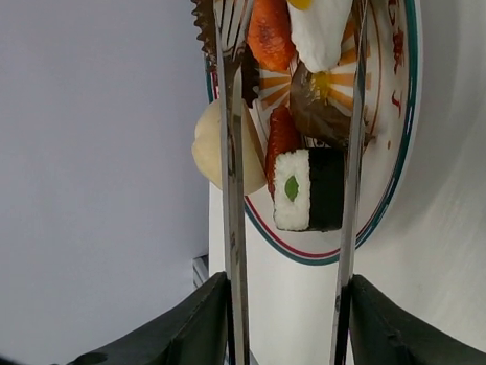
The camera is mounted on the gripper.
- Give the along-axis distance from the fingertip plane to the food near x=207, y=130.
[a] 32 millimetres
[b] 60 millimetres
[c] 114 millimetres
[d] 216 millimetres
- [c]
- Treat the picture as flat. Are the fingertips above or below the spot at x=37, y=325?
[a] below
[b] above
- [b]
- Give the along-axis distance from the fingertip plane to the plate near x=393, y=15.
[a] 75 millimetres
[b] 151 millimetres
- [a]
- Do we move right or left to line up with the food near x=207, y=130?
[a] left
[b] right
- [a]
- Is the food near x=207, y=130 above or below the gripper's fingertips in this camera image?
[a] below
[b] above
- [b]
